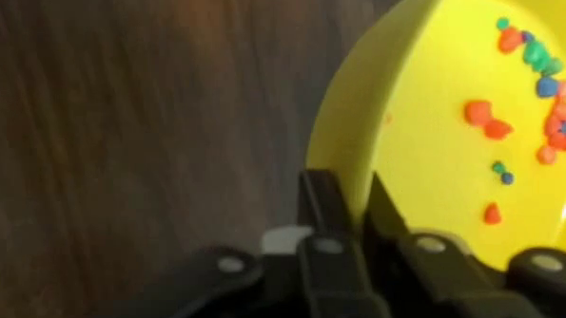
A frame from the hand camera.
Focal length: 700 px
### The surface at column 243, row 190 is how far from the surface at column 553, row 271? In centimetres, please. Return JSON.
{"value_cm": 27.5}

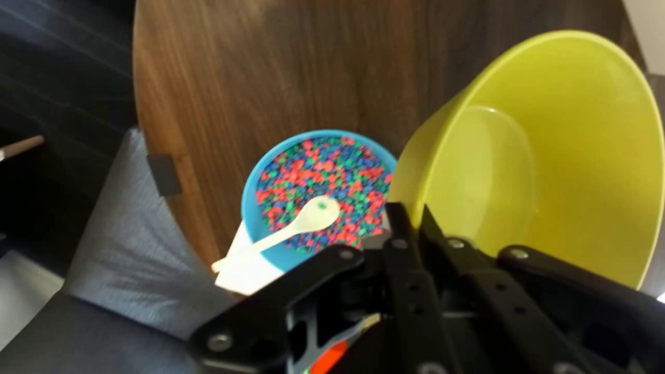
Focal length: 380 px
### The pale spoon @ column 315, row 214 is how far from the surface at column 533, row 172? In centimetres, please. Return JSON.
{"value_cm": 23.1}

